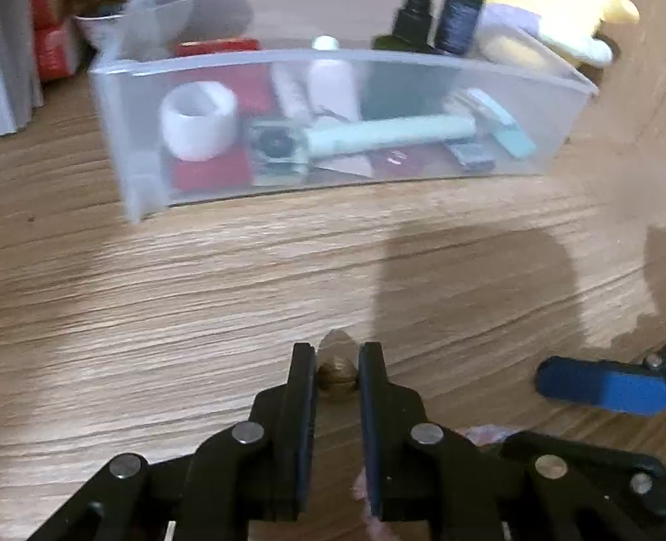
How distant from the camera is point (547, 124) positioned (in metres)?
0.201

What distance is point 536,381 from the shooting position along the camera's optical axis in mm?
147

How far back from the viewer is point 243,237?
175mm

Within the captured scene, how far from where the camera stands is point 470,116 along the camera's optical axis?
183 millimetres

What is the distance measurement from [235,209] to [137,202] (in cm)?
4.7

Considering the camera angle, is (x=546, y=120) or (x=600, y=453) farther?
(x=546, y=120)

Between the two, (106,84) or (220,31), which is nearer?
(106,84)

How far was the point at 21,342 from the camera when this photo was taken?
126 millimetres

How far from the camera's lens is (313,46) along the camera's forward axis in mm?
276

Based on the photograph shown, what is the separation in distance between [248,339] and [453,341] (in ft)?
0.265

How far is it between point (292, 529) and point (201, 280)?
3.99 inches

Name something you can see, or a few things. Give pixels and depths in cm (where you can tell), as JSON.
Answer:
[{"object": "small brown nut", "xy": [338, 380], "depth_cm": 12.9}, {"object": "clear bin", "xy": [568, 78]}]

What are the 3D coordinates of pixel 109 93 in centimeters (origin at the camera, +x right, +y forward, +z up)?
(-8.0, 11.7, 6.2)

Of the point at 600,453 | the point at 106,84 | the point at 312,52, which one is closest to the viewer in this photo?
the point at 600,453

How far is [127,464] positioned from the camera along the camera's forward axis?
0.067 metres

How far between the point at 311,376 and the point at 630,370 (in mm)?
119

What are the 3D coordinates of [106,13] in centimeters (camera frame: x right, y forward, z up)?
(-16.6, 21.4, 18.4)

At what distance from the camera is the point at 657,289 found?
193mm
